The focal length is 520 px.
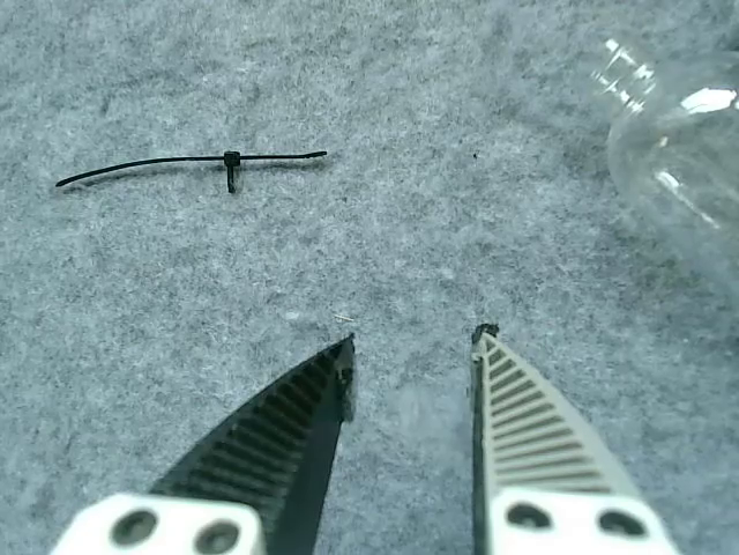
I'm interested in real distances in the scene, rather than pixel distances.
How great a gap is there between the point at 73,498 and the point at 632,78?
0.238 meters

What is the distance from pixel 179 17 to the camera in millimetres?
191

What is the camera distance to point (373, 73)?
0.170 meters

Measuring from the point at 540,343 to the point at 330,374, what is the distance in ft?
0.221

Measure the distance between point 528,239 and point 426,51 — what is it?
0.223 ft

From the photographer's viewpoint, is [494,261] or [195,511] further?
[494,261]

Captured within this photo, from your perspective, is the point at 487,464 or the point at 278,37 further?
the point at 278,37

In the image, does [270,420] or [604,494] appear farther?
[270,420]

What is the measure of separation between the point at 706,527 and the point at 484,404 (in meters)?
0.087

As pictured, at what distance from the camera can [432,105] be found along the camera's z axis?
6.48 inches

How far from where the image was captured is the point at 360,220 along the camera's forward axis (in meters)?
0.170

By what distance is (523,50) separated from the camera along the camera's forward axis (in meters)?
0.158

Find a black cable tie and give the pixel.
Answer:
[218,158]

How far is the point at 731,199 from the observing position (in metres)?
0.142

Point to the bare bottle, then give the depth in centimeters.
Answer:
(682,152), 14.6 centimeters

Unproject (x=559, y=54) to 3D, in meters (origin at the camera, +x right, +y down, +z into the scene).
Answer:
(0.056, -0.066, 0.155)

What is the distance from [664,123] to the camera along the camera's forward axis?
14.7cm

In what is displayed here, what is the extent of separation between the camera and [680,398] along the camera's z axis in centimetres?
14.4

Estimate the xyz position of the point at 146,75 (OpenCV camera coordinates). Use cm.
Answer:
(-8.3, -7.5, 19.4)
